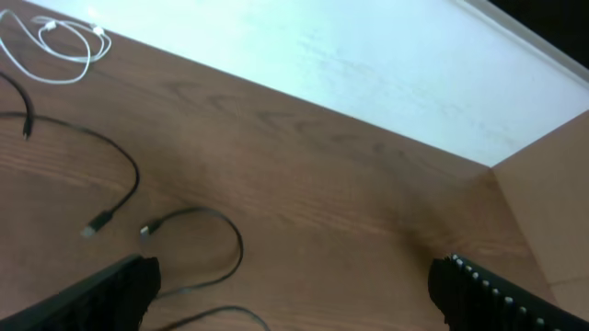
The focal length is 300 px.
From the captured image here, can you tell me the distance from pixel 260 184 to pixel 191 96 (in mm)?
233

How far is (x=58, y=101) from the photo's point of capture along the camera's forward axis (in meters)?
0.476

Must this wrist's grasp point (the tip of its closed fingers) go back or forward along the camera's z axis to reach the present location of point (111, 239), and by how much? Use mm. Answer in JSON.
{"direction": "forward", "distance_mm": 314}

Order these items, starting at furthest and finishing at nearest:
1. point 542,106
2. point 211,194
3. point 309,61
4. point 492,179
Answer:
point 492,179 → point 542,106 → point 309,61 → point 211,194

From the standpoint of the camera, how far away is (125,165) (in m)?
0.472

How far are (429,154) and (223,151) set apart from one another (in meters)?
0.656

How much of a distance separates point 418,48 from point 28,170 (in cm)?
74.6

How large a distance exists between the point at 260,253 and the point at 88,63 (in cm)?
46.1

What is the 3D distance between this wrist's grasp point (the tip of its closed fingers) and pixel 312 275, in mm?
455

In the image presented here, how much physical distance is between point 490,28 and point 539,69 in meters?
0.219

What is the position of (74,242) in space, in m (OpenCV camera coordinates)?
(-0.291, 0.100, 0.387)

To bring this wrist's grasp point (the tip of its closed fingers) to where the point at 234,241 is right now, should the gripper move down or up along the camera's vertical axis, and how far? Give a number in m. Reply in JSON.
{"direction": "down", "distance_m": 0.089}

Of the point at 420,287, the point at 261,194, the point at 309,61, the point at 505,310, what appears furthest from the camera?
the point at 309,61

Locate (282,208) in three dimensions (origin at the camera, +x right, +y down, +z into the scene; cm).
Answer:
(-2.6, 8.0, 56.8)

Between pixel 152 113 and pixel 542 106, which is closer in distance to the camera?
pixel 152 113

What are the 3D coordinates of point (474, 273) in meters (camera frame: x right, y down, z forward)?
(0.048, 0.029, 0.080)

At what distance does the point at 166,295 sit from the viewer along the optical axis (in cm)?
40.3

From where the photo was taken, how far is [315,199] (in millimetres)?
617

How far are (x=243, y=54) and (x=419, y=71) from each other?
420 mm

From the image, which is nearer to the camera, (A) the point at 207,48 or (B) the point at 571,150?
(A) the point at 207,48

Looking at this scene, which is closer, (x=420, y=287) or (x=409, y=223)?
(x=420, y=287)

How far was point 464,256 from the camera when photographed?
2.433ft

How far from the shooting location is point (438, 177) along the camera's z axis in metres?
0.878

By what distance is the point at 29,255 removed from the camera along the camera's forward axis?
36.0 centimetres

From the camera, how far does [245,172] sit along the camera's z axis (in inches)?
22.54

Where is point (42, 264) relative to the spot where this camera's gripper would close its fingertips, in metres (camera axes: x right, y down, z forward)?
(-0.309, 0.086, 0.265)

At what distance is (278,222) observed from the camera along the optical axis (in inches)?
21.56
